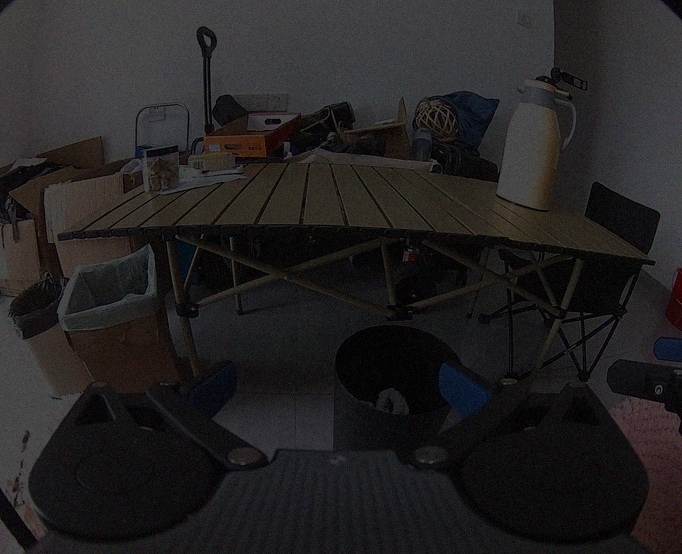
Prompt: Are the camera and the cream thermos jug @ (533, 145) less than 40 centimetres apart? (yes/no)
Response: no

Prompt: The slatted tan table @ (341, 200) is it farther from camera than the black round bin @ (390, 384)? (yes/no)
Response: no

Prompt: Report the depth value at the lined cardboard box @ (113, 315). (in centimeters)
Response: Relative to the camera, the lined cardboard box @ (113, 315) sits at a depth of 47.5 centimetres.

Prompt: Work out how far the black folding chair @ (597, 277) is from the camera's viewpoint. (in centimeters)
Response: The black folding chair @ (597, 277) has a depth from the camera of 71.2 centimetres.

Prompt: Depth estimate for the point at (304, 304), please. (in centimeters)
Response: From the viewpoint of this photo, the point at (304, 304) is 112.9 centimetres away.

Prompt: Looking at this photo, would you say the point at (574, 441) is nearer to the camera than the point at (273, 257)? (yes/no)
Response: yes

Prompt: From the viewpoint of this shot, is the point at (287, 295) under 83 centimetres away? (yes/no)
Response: no

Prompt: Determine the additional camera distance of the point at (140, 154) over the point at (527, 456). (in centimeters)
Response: The distance from the camera to the point at (140, 154) exceeds that to the point at (527, 456) by 107.6 centimetres.

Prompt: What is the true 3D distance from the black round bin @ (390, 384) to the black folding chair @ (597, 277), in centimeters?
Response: The distance separating the black round bin @ (390, 384) and the black folding chair @ (597, 277) is roughly 69.5 centimetres.

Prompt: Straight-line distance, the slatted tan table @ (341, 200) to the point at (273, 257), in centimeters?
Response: A string stretched from the slatted tan table @ (341, 200) to the point at (273, 257) would measure 97.1 centimetres.

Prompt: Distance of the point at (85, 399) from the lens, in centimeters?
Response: As far as I can tell, the point at (85, 399) is 6.7 centimetres from the camera.

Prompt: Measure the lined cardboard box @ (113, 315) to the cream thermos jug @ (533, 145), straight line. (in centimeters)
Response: distance from the lined cardboard box @ (113, 315) to the cream thermos jug @ (533, 145) is roughly 92.9 centimetres

